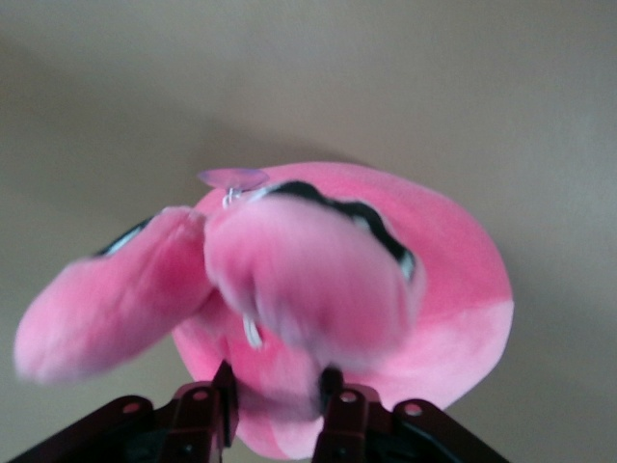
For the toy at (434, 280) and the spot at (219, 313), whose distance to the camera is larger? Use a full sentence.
As for the toy at (434, 280) and the spot at (219, 313), the farther away is the toy at (434, 280).

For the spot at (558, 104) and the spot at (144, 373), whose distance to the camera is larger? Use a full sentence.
As for the spot at (558, 104) and the spot at (144, 373), the farther away is the spot at (144, 373).

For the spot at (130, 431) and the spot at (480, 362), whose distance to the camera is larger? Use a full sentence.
As for the spot at (130, 431) and the spot at (480, 362), the farther away is the spot at (480, 362).

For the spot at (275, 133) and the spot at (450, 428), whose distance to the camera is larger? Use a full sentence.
As for the spot at (275, 133) and the spot at (450, 428), the farther away is the spot at (275, 133).

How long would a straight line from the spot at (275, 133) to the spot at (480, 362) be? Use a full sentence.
From the spot at (275, 133) to the spot at (480, 362) it is 0.188 m.

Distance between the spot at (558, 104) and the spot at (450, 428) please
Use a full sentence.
The straight-line distance between the spot at (558, 104) and the spot at (450, 428) is 0.203 m.

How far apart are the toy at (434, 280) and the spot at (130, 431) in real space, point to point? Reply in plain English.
Straight-line distance, the toy at (434, 280) to the spot at (130, 431): 0.159 m.

